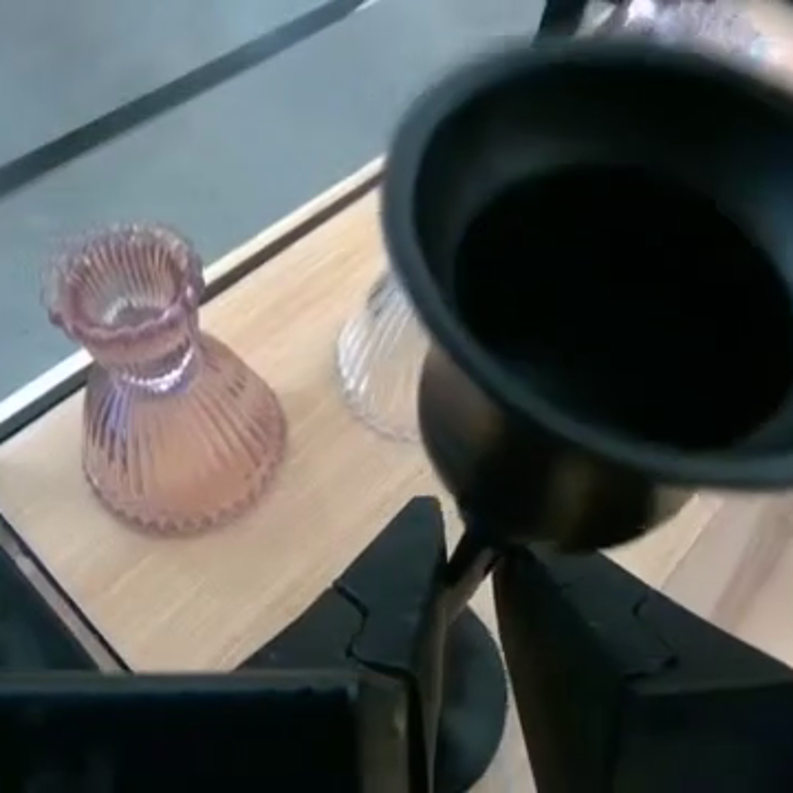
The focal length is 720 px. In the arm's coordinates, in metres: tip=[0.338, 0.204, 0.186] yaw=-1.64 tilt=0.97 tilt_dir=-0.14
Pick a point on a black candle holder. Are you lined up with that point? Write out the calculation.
Black candle holder: at (664, 289)
Spot straight below the gripper: (471, 528)
Error right in the picture ≈ 0.015 m
Error up in the picture ≈ 0.010 m
Picture right, in the arm's axes = (cos(yaw), sin(yaw)) = (cos(-1.64), sin(-1.64)) = (-0.069, -0.998)
Picture up, in the arm's axes = (-sin(yaw), cos(yaw)) = (0.998, -0.069)
Move = error right × picture right + error up × picture up = 0.015 × (-0.069, -0.998) + 0.010 × (0.998, -0.069) = (0.009, -0.016) m
Target = tip + move = (0.338, 0.204) + (0.009, -0.016) = (0.347, 0.188) m
Distance to move = √(0.009² + (-0.016)²) = 0.018 m
Lined up (within 0.02 m)? 0.018 < 0.02, so yes
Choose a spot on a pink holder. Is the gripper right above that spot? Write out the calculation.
Pink holder: at (153, 375)
Spot straight below the gripper: (471, 528)
Error right in the picture ≈ -0.077 m
Error up in the picture ≈ 0.080 m
Picture right, in the arm's axes = (cos(yaw), sin(yaw)) = (cos(-1.64), sin(-1.64)) = (-0.069, -0.998)
Picture up, in the arm's axes = (-sin(yaw), cos(yaw)) = (0.998, -0.069)
Move = error right × picture right + error up × picture up = -0.077 × (-0.069, -0.998) + 0.080 × (0.998, -0.069) = (0.085, 0.071) m
Target = tip + move = (0.338, 0.204) + (0.085, 0.071) = (0.423, 0.275) m
Distance to move = √(0.085² + 0.071²) = 0.111 m
Lined up (within 0.02 m)? 0.111 ≥ 0.02, so no
